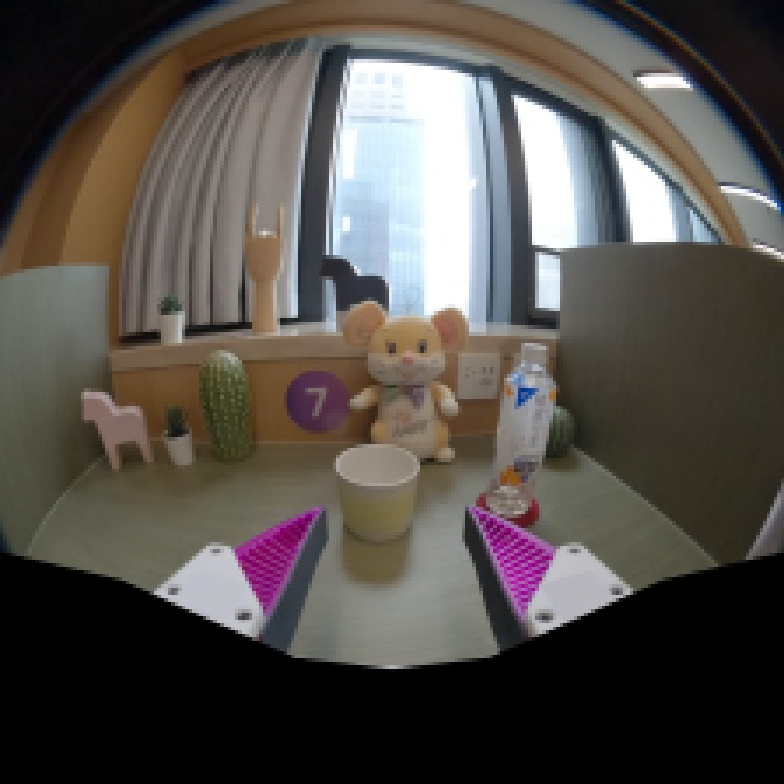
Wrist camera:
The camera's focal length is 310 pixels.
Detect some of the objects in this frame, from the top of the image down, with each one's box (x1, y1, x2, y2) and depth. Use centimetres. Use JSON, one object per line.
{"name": "wooden hand model", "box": [245, 203, 284, 332], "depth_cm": 53.3}
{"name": "black horse figurine", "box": [322, 256, 388, 322], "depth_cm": 56.3}
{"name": "small potted plant", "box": [158, 294, 186, 346], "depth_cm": 46.3}
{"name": "plush mouse toy", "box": [343, 301, 469, 462], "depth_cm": 43.4}
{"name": "clear plastic bottle", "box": [486, 343, 556, 518], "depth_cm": 30.8}
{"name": "tall green cactus", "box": [200, 350, 252, 462], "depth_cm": 42.8}
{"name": "white power outlet", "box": [458, 354, 500, 399], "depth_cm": 56.4}
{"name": "small potted plant", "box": [164, 406, 196, 466], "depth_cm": 42.5}
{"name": "round green cactus", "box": [546, 406, 578, 458], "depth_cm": 47.9}
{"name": "pale yellow cup", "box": [336, 444, 420, 542], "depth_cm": 37.9}
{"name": "red round coaster", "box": [476, 494, 539, 528], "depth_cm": 34.0}

